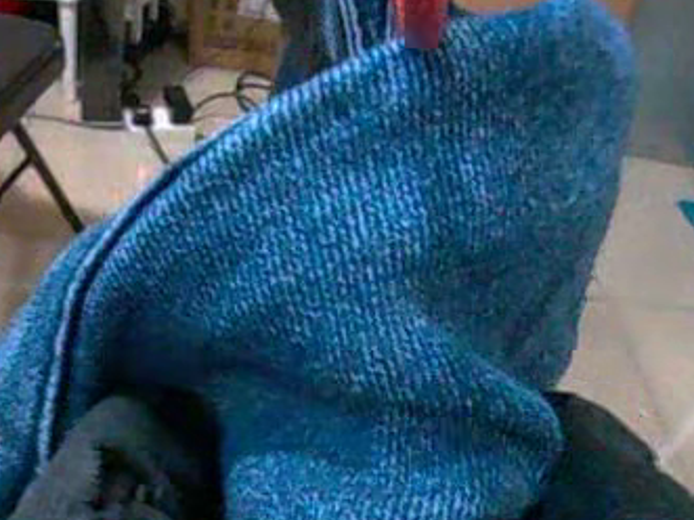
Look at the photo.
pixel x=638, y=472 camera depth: 77 millimeters
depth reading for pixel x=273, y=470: 77 millimeters
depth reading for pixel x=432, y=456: 75 millimeters
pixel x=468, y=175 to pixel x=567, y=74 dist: 15 millimeters
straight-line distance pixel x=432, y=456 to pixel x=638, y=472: 19 millimeters
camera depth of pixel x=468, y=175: 78 millimeters
